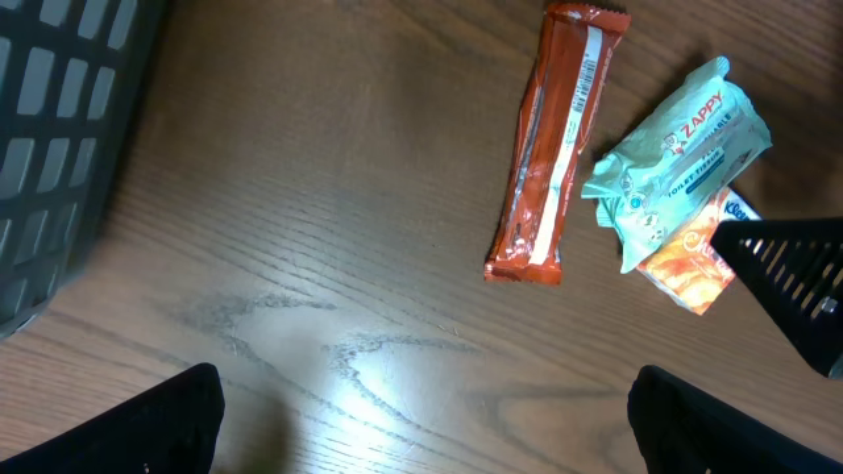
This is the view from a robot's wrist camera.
What is the fingertip distance to the teal pack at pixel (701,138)?
=> 9.7 in
How far must the end effector travel sideways and vertically to aim directly at the glossy red snack packet?
=> Right by 3.8 in / up by 2.9 in
What forward distance along the gripper's axis separates the fingertips from the glossy red snack packet?
=> 8.4 in
